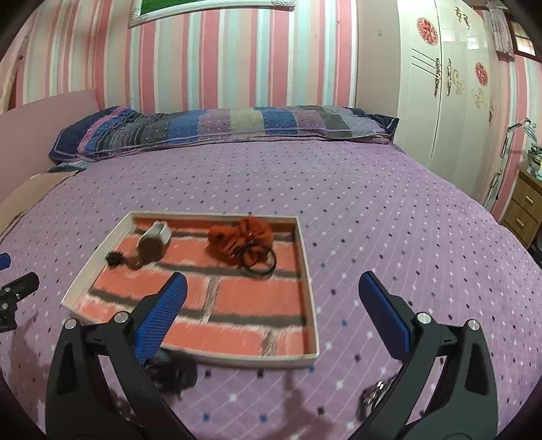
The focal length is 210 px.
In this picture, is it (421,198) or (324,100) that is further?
(324,100)

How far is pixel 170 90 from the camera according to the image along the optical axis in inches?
51.43

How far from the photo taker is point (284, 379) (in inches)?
6.35

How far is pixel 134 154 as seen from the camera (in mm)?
885

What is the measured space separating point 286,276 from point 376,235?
20.3cm

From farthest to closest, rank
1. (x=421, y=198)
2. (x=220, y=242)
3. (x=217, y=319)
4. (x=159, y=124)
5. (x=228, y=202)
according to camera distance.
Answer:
(x=159, y=124) > (x=421, y=198) > (x=228, y=202) > (x=220, y=242) > (x=217, y=319)

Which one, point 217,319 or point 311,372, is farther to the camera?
point 217,319

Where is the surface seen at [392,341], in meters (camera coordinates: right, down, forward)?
(0.052, 0.053, 0.065)

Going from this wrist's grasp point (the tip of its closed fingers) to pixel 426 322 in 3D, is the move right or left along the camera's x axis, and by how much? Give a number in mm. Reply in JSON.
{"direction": "right", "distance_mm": 61}

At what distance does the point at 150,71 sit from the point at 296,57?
117.0 centimetres

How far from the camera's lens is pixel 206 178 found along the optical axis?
56.9cm

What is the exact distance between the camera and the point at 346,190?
521 mm

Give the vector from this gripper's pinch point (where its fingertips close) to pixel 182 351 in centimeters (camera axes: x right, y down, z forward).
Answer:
(-8.3, 9.1, 2.4)

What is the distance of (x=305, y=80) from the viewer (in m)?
1.388

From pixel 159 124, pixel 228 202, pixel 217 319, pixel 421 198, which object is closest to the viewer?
pixel 217 319

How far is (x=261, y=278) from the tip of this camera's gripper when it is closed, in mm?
162

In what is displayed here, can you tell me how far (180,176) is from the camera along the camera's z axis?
1.918ft

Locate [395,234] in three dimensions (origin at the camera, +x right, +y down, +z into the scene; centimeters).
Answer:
(24.9, 3.8, 36.3)

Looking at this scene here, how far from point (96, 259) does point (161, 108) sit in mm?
1584

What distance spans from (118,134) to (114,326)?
1270 millimetres

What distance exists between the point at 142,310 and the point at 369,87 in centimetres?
172.8

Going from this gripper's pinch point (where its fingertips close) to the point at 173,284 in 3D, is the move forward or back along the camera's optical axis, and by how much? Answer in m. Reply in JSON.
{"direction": "back", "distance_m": 0.035}

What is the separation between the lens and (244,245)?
29.9cm

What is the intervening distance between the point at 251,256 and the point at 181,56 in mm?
1698

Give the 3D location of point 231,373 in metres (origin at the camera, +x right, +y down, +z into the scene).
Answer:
(-0.039, 0.159, 0.164)

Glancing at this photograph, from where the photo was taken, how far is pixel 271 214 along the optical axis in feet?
1.398
